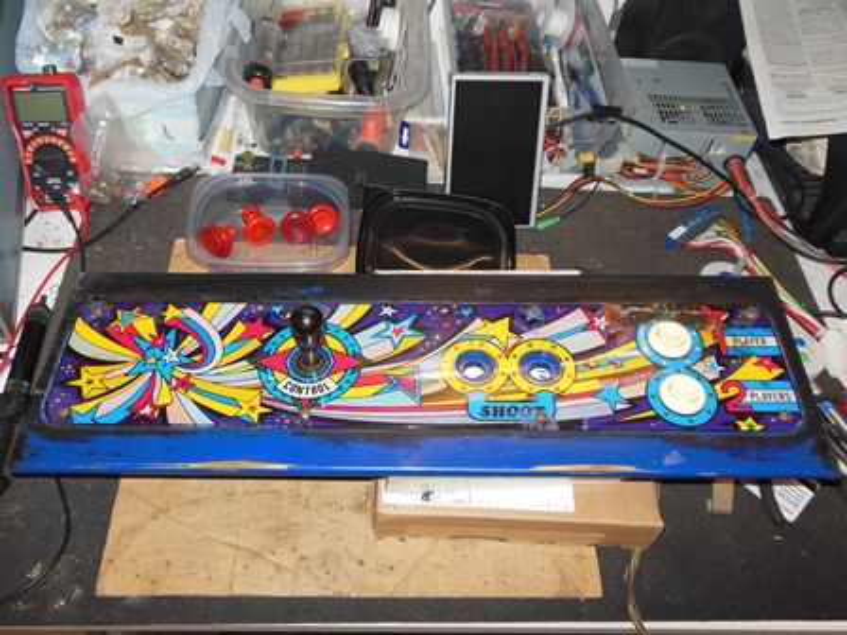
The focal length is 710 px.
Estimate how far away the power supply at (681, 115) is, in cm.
89.1
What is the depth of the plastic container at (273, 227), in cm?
80.0
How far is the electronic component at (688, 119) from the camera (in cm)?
89.1
